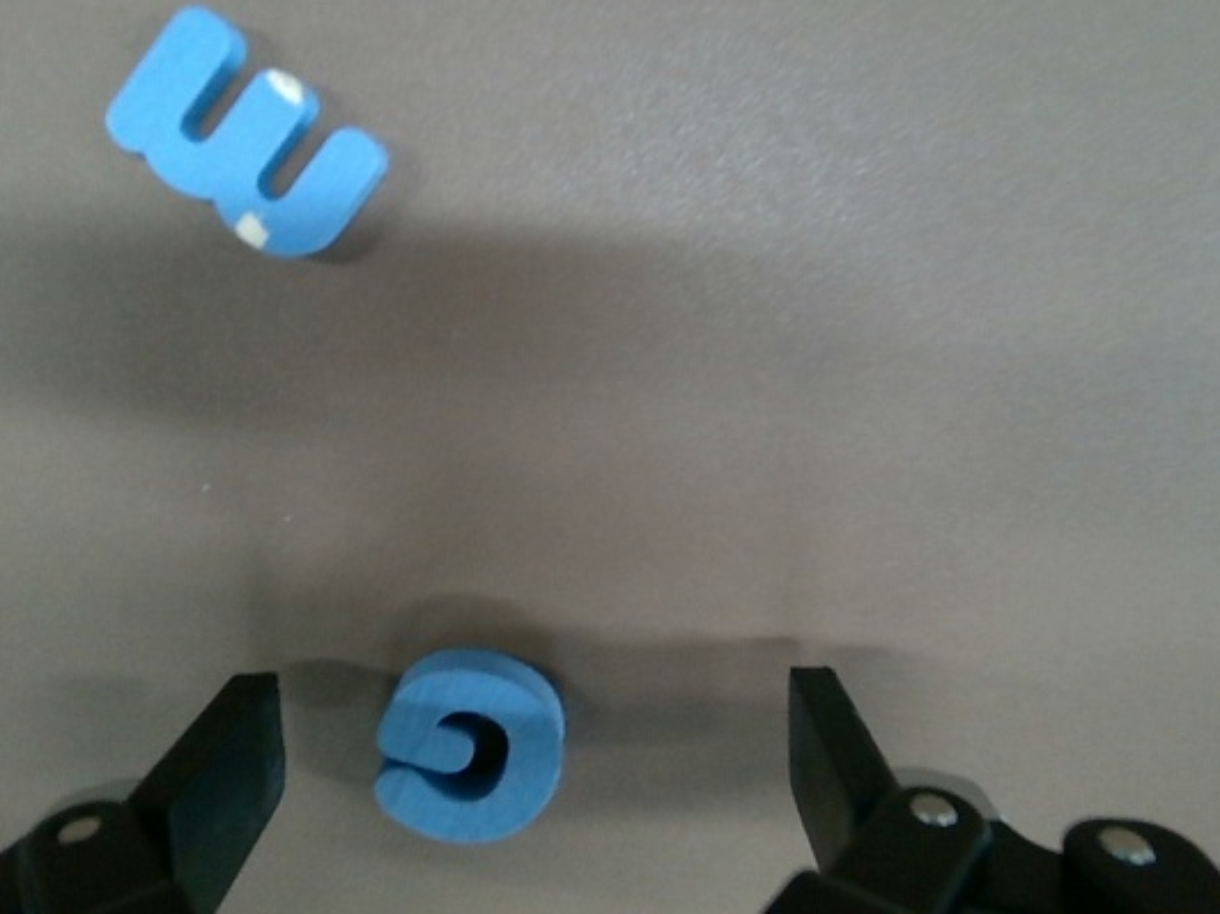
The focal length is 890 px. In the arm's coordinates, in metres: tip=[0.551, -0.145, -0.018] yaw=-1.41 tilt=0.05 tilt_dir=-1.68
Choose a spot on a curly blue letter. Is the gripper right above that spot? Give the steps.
Curly blue letter: at (467, 738)
Spot straight below the gripper: (534, 690)
Error right in the picture: about -0.011 m
Error up in the picture: about 0.000 m
Picture right, in the arm's axes = (cos(yaw), sin(yaw)) = (cos(-1.41), sin(-1.41)) = (0.160, -0.987)
Picture up, in the arm's axes = (-sin(yaw), cos(yaw)) = (0.987, 0.160)
Move = error right * picture right + error up * picture up = -0.011 * (0.160, -0.987) + 0.000 * (0.987, 0.160) = (-0.002, 0.011) m
New position = tip + move = (0.551, -0.145) + (-0.002, 0.011) = (0.549, -0.134) m
Length of the move = sqrt((-0.002)^2 + 0.011^2) = 0.011 m
Lined up (within 0.02 m)? 0.011 < 0.02, so yes
